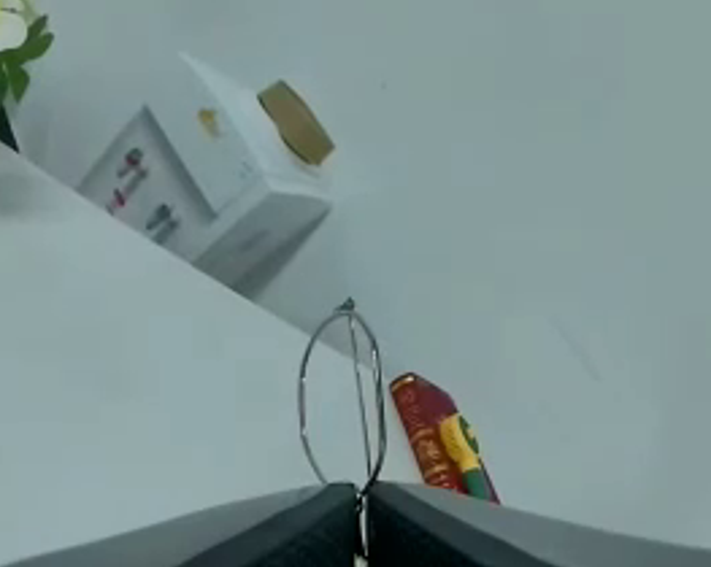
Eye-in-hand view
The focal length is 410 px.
State how much farther from the camera point (x=306, y=217) is than the red box at pixel (x=425, y=436).
0.189 m
Depth reading at the carton at pixel (x=212, y=182)?
0.589 m
How far does point (x=642, y=457) lie from the point of view of this shot?
0.730 m
How far do you reckon point (x=642, y=457) is from the carton at pixel (x=212, y=182)?
0.999 m
Check whether the distance from the camera to point (x=320, y=206) is below 0.3 m.
no
i need the depth for point (x=206, y=230)
0.604 m
Say which is more distant from the camera: point (x=633, y=352) or point (x=333, y=471).
point (x=633, y=352)
